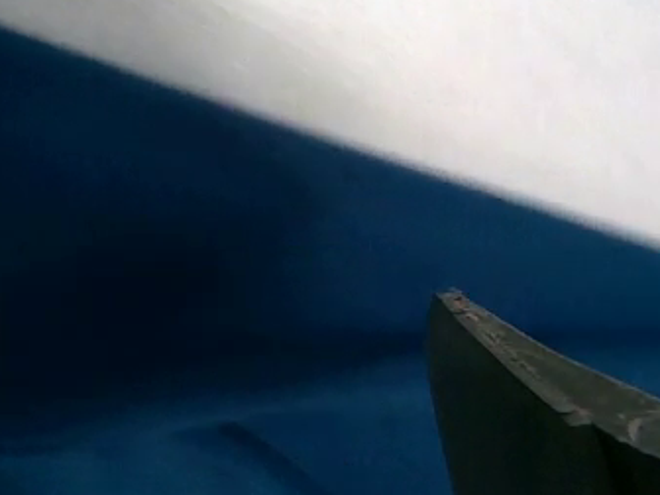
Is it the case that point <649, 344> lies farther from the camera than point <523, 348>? yes
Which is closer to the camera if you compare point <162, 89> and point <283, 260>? point <162, 89>
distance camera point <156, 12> 163 mm
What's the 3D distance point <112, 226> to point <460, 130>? 92 mm
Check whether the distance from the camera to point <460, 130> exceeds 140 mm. yes
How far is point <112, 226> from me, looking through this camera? 188 mm
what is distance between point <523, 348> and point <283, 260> 102 mm
